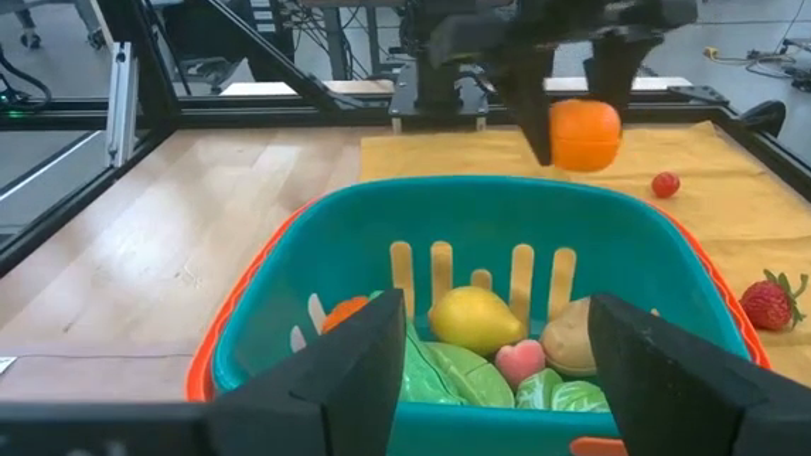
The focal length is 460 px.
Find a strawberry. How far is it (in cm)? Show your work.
Location: (769, 298)
Edge pixels: (770, 328), (777, 276)
Apparent size = √((777 − 770)² + (328 − 276)²) = 52 px
Actual size ≈ 3.7 cm
Depth = focal length × actual size / apparent size = 460 × 3.7 / 52 = 32.7 cm
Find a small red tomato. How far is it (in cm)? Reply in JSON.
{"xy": [665, 184], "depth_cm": 44.2}
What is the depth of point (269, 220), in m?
0.420
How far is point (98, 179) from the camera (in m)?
0.477
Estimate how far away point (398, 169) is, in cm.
49.6
